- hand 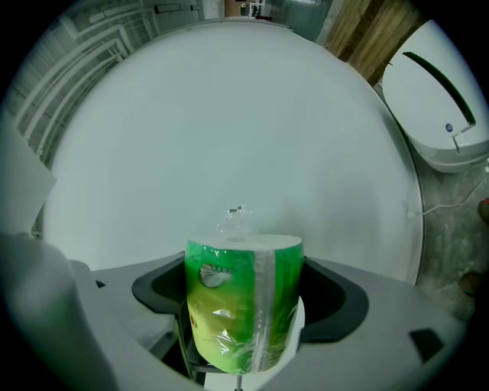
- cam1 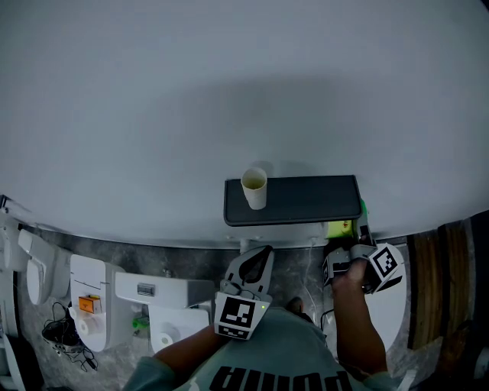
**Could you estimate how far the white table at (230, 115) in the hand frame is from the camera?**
198 millimetres

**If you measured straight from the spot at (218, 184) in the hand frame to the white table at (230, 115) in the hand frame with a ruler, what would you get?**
142 millimetres

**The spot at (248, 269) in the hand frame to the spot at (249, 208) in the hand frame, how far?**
111 millimetres

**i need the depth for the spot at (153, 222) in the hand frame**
155 millimetres

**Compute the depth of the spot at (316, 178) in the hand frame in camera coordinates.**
184 millimetres

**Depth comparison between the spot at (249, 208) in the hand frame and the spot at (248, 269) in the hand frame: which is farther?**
the spot at (249, 208) in the hand frame

